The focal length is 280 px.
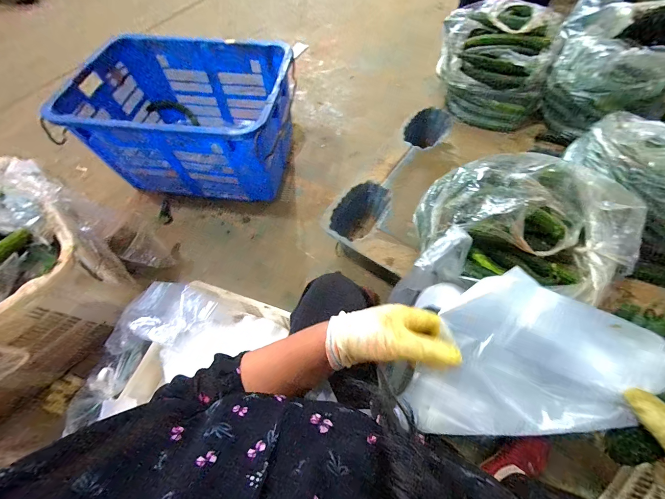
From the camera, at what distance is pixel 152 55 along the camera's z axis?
1.069 metres

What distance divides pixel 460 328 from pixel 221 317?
23.61 inches

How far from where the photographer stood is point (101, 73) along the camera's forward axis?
962 mm

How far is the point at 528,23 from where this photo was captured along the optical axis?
984mm

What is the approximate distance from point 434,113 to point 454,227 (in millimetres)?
829

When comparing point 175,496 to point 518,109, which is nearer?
point 175,496

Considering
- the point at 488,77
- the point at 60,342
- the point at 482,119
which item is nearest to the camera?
the point at 60,342

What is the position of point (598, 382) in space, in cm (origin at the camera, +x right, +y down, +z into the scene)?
(25.3, 12.6, 26.8)

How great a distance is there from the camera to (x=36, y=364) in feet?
2.236

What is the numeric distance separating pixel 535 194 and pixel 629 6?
4.674 feet

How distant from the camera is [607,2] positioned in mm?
1390

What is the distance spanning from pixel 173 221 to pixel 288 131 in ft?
1.838

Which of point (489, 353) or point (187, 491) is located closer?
point (187, 491)

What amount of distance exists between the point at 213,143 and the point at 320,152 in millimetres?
498

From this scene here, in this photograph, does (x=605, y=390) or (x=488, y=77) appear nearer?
(x=605, y=390)

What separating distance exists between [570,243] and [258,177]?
3.013ft

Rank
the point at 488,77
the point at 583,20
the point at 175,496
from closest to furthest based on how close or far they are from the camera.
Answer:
1. the point at 175,496
2. the point at 488,77
3. the point at 583,20

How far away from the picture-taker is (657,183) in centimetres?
65.7

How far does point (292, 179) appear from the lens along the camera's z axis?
1163 millimetres

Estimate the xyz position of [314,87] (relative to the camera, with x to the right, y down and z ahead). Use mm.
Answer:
(-98, -859, 1502)

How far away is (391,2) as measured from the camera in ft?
6.619

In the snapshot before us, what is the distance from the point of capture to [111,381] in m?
0.690

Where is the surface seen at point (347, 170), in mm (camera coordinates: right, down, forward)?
(61, -321, 1152)
